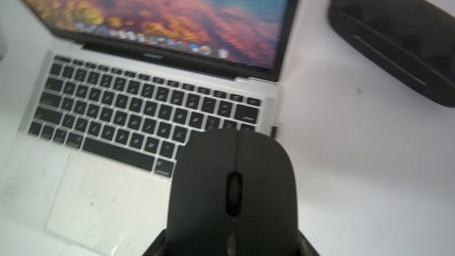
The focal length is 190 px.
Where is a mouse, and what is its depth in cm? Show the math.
Location: (231, 237)
Edge pixels: (168, 214), (297, 214)
Apparent size = 297 - 168 = 129 px
Physical size ≈ 5.2 cm
Distance = focal length * physical size / apparent size = 190 * 5.2 / 129 = 7.7 cm
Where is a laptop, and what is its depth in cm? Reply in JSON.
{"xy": [161, 65], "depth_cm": 22.5}
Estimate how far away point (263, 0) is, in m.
0.14
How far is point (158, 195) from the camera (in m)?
0.20
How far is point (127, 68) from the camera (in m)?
0.23
